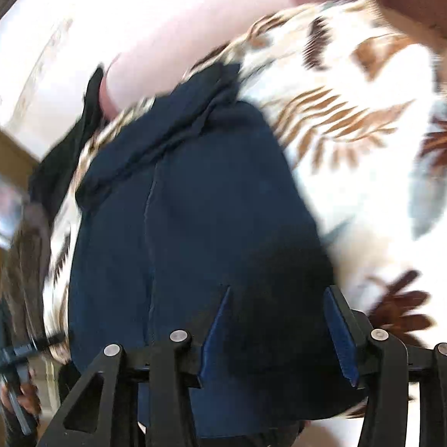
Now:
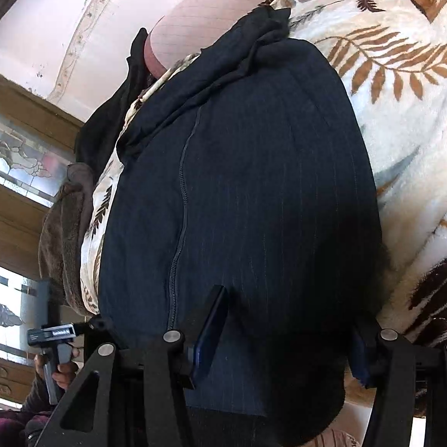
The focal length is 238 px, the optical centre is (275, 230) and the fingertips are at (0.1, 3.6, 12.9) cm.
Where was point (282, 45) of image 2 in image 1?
[232, 112]
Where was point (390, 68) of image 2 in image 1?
[329, 138]
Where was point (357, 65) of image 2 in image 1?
[301, 134]
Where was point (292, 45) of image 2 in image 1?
[241, 112]
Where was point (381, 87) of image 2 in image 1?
[320, 158]
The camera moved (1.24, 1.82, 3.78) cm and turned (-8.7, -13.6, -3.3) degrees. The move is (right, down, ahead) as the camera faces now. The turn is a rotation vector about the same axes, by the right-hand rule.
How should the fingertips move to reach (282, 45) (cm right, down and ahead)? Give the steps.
Match in image 1: (232, 112)
Lens distortion: too large to triangulate
Estimated depth ≈ 21.3 cm
Right of the camera ≈ 0.9 cm
Down from the camera ≈ -21.3 cm
From the fingertips = (right, down, depth) - fingertips = (0.9, -21.3, 21.3) - (0.1, 3.6, 12.9) = (0.8, -24.9, 8.4) cm
Would the fingertips close on that exact spot? no
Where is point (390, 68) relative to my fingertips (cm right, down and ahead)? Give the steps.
Match in image 1: (329, 138)
Lens distortion: too large to triangulate
Estimated depth ≈ 15.2 cm
Right of the camera ≈ 10.0 cm
Down from the camera ≈ -14.0 cm
From the fingertips = (right, down, depth) - fingertips = (10.0, -14.0, 15.2) - (0.1, 3.6, 12.9) = (9.9, -17.6, 2.3) cm
Would the fingertips close on that exact spot? no
